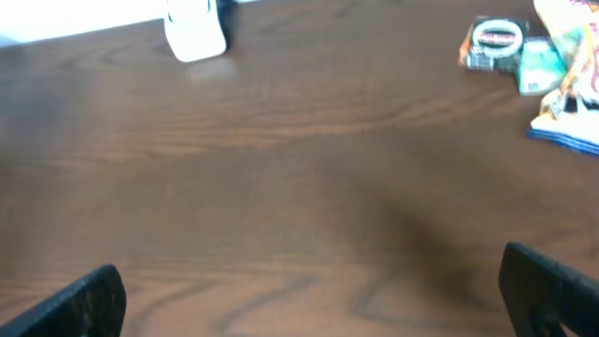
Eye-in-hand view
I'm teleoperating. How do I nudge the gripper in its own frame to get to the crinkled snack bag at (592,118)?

It's 0.291 m to the right, 0.052 m down and 0.276 m forward.

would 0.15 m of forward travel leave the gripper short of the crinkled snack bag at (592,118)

Yes.

